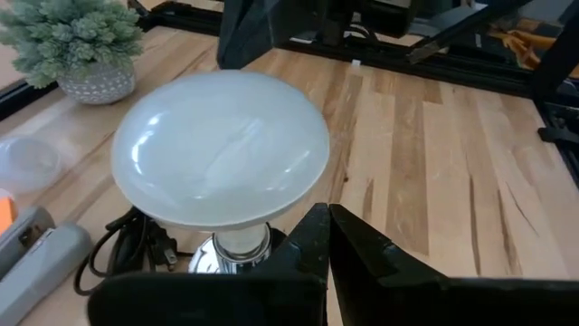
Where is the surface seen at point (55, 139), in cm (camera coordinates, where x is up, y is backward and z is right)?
(3.3, -35.7, -29.1)

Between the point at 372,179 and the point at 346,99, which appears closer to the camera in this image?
the point at 372,179

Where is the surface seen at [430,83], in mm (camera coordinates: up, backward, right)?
(143, -509, 241)

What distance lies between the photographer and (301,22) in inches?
7.51

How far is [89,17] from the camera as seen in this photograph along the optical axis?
32.5 cm

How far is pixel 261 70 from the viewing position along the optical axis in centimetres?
50.3

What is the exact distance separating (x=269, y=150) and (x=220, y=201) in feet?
0.091

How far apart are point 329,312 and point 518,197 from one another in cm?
27.0

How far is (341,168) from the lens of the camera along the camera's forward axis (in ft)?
1.164

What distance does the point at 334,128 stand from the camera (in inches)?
16.02

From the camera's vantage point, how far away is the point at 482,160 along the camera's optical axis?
0.383 m

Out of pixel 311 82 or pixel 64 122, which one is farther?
pixel 311 82

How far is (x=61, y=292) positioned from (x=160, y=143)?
213 millimetres

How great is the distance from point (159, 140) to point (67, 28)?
0.317 meters

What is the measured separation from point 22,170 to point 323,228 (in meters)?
0.340

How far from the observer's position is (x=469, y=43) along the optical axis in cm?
55.5

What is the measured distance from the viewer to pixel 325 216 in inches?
3.58

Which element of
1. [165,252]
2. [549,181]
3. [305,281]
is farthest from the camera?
[549,181]

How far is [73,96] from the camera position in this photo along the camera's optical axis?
1.245ft

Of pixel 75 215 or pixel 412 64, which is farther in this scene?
pixel 412 64

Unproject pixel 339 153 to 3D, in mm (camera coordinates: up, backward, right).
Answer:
(16, -372, 60)

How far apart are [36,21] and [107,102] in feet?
0.363

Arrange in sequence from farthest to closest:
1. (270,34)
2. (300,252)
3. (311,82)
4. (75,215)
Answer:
(311,82)
(75,215)
(270,34)
(300,252)
